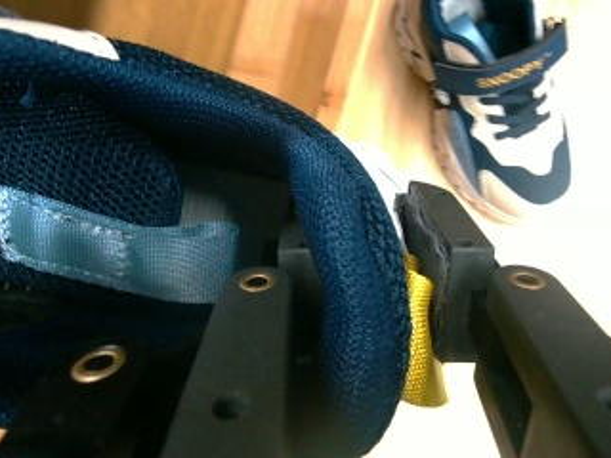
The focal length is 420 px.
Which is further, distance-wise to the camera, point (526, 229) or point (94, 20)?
point (526, 229)

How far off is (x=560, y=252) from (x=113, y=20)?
0.351 meters

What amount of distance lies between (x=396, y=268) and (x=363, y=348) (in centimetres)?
1.7

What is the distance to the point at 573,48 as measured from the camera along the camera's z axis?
12.78 inches

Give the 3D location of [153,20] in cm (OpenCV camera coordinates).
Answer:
(-7.4, -10.3, 20.9)

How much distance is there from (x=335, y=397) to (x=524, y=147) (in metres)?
0.270

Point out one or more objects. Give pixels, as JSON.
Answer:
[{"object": "navy mesh shoe collar", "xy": [174, 144]}]

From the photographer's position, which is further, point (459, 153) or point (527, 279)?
point (459, 153)

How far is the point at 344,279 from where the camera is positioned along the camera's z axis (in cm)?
7.8

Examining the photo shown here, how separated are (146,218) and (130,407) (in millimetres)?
68

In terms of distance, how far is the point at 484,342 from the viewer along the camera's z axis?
79 millimetres

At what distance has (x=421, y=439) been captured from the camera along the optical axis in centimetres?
34.7

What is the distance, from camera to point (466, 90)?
0.891ft

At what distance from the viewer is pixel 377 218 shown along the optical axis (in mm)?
84

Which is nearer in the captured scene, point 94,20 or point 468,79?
point 94,20

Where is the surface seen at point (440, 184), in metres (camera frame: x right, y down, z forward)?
(0.115, -0.038, 0.345)

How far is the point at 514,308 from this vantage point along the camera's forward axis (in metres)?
0.068

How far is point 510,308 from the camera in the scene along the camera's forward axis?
68mm
